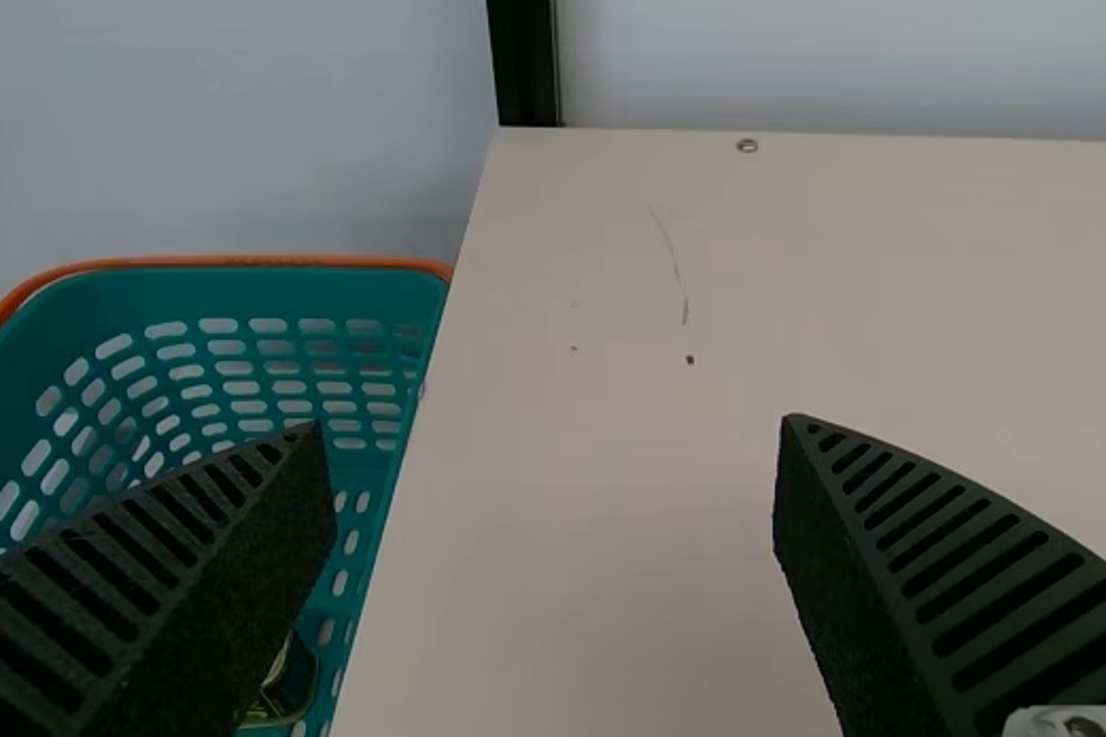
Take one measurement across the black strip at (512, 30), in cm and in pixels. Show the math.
Physical span: about 3.9 cm
Edge pixels: (489, 32), (553, 28)
Span in the image = sqrt((553 - 489)^2 + (32 - 28)^2) = 64 px
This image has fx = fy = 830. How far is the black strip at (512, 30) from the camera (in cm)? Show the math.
Distance from the camera = focal length * physical span / span in the image = 830 * 3.9 / 64 = 50.6 cm
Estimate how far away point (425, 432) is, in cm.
37.8
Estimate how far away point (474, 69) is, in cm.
55.7
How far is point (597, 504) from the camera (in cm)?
35.2
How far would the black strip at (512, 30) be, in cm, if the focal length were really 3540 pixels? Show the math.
Distance from the camera = focal length * physical span / span in the image = 3540 * 3.9 / 64 = 215.7 cm
